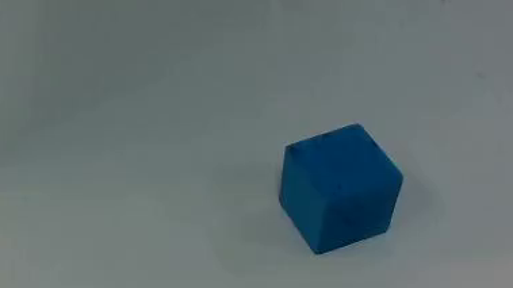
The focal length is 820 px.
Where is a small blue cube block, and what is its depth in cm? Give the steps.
Pixel: (341, 183)
Edges: (283, 206), (397, 168)
Apparent size = sqrt((397 - 283)^2 + (206 - 168)^2) = 120 px
Actual size ≈ 7.4 cm
Depth = focal length * actual size / apparent size = 820 * 7.4 / 120 = 50.6 cm
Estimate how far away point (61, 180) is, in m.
0.55
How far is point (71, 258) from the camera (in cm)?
50.5
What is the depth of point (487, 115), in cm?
56.8
